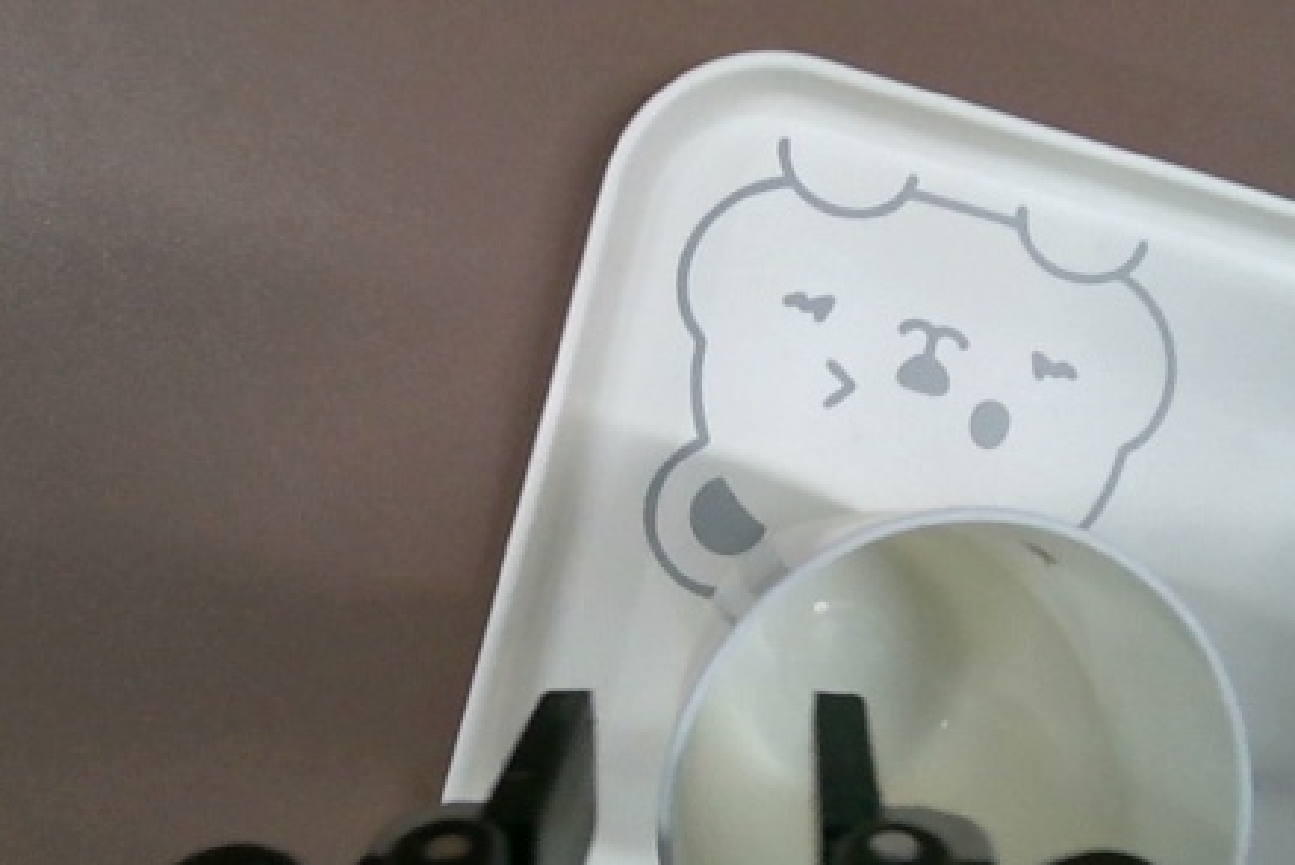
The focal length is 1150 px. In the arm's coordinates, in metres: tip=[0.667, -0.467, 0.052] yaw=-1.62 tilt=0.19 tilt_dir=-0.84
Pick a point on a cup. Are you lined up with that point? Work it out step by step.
Cup: at (1051, 707)
Spot straight below the gripper: (698, 799)
Error right in the image ≈ 0.061 m
Error up in the image ≈ 0.006 m
Image right, in the arm's axes = (cos(yaw), sin(yaw)) = (cos(-1.62), sin(-1.62)) = (-0.049, -0.999)
Image up, in the arm's axes = (-sin(yaw), cos(yaw)) = (0.999, -0.049)
Move = error right · image right + error up · image up = 0.061 · (-0.049, -0.999) + 0.006 · (0.999, -0.049) = (0.003, -0.061) m
New position = tip + move = (0.667, -0.467) + (0.003, -0.061) = (0.670, -0.528) m
Length of the move = √(0.003² + (-0.061)²) = 0.061 m
Lined up (within 0.02 m)? 0.061 ≥ 0.02, so no
